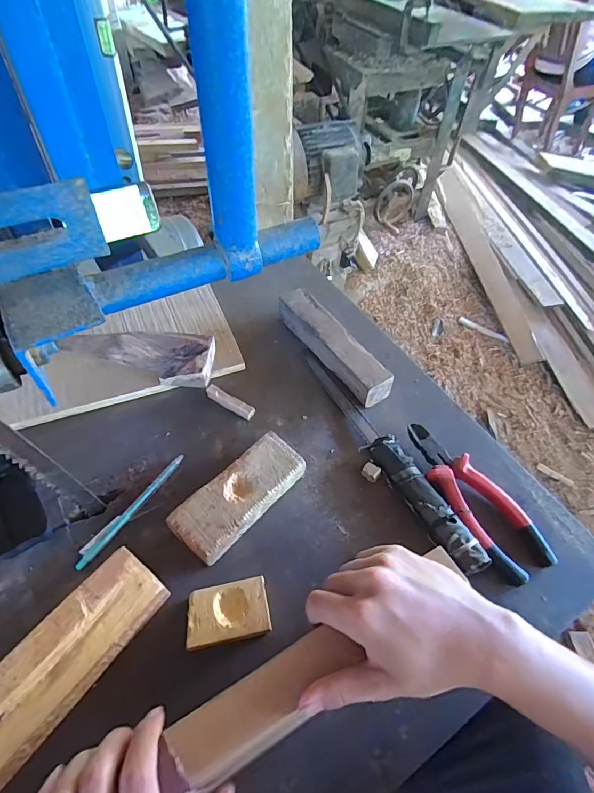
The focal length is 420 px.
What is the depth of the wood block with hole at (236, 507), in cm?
42.8
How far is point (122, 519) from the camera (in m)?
0.423
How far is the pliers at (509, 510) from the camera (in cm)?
44.6
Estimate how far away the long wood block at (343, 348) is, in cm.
55.3
